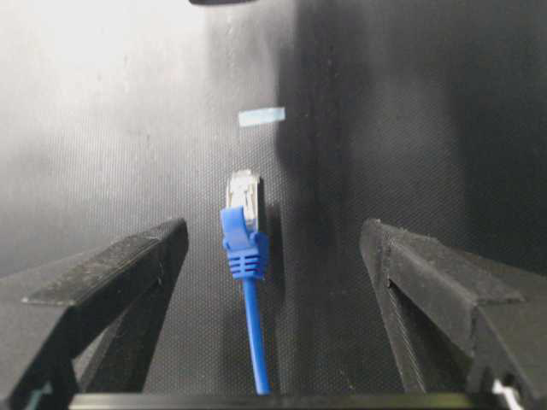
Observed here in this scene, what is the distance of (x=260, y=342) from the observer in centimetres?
18.1

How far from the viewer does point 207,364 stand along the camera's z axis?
19.0cm

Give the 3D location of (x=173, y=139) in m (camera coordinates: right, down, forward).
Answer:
(-0.037, -0.028, 0.214)

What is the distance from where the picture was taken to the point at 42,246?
21.0 cm

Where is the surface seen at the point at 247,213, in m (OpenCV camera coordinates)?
(-0.008, 0.000, 0.184)

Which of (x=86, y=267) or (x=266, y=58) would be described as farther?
(x=266, y=58)

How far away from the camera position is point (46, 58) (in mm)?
231

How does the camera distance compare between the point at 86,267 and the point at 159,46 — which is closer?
the point at 86,267

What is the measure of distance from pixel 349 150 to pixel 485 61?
0.196 ft

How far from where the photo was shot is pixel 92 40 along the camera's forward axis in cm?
23.0

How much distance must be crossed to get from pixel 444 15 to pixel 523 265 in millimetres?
98

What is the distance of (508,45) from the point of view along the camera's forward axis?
0.669 feet

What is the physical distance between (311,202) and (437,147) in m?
0.049

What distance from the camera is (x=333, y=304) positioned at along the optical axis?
0.189 metres

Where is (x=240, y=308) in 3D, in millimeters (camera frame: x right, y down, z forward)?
(-10, 34, 194)

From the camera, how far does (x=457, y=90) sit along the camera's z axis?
7.97 inches

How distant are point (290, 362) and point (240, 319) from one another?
2.3 centimetres

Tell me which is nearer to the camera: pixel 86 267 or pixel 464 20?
pixel 86 267

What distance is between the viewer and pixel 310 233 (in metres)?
0.197

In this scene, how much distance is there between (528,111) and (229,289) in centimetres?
12.3

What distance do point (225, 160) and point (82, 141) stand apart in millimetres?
59
